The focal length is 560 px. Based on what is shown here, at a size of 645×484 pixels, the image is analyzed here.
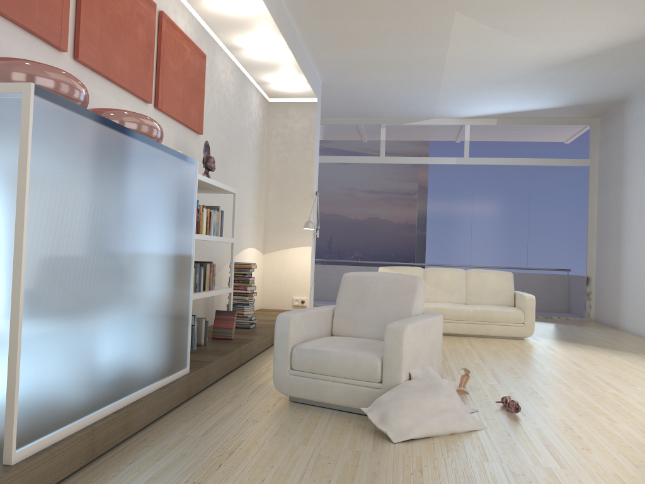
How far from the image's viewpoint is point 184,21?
5.06 meters

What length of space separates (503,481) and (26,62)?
2715 millimetres

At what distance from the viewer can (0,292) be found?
2.05 m

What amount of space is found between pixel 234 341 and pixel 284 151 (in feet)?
12.6

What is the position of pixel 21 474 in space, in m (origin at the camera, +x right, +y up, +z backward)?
(-1.09, -0.84, -2.02)

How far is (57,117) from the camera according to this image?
86.9 inches

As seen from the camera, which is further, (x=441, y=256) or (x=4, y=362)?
(x=441, y=256)

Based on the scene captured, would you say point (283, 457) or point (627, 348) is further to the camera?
point (627, 348)

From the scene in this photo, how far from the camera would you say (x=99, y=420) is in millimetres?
2581

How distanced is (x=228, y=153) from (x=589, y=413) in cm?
449

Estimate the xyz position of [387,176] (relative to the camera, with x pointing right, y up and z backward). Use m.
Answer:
(1.94, 1.98, -16.77)

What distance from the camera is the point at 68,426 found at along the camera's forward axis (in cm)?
236

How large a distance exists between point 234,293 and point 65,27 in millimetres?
3272

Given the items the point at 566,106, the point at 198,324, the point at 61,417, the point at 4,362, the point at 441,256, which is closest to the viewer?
the point at 4,362

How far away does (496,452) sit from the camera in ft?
9.29

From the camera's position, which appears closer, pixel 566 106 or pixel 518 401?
pixel 518 401

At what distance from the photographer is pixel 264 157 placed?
26.3 ft

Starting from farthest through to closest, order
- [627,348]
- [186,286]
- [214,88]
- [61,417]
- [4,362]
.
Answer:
[627,348] > [214,88] > [186,286] > [61,417] > [4,362]

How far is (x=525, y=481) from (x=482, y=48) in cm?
567

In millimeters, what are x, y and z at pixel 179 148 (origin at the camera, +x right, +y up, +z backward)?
(-1294, 845, -5046)

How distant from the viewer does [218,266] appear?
6.20 meters

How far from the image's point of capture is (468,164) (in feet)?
33.7

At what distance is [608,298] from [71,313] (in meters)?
8.92
